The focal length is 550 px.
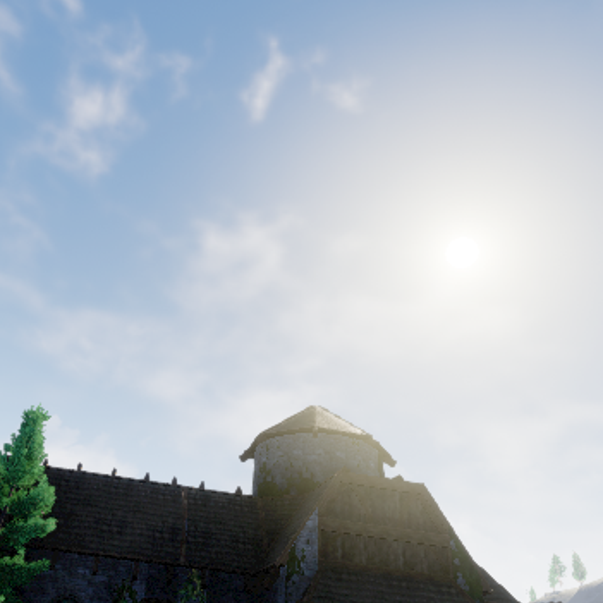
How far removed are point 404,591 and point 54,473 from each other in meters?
12.8

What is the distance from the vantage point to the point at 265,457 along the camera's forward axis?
74.5 feet

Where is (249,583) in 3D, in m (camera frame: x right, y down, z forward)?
(-1.71, 9.47, 17.25)

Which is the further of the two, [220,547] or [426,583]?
[220,547]

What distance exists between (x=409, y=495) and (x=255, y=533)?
5.67m

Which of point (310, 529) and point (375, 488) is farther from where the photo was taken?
point (375, 488)

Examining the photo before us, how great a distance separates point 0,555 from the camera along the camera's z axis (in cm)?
1453

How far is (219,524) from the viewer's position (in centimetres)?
1909

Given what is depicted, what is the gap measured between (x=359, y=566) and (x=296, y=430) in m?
6.77

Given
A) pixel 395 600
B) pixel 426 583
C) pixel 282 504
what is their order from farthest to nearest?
1. pixel 282 504
2. pixel 426 583
3. pixel 395 600

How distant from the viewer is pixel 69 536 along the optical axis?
16382mm

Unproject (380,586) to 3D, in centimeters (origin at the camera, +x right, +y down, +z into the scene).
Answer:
(232, 861, 1608)

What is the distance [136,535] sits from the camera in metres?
17.4

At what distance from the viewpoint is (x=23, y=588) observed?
1514 cm

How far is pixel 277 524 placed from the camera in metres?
19.6

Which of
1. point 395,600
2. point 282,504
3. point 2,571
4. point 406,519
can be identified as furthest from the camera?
point 282,504

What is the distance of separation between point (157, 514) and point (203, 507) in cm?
186

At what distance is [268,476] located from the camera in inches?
868

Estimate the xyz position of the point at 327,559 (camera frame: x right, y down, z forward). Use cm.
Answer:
(76, 798, 1633)

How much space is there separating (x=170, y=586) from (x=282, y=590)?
13.4 feet

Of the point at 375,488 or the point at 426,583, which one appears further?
the point at 375,488

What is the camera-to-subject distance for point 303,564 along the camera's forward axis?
15897 mm

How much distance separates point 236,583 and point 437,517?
708cm
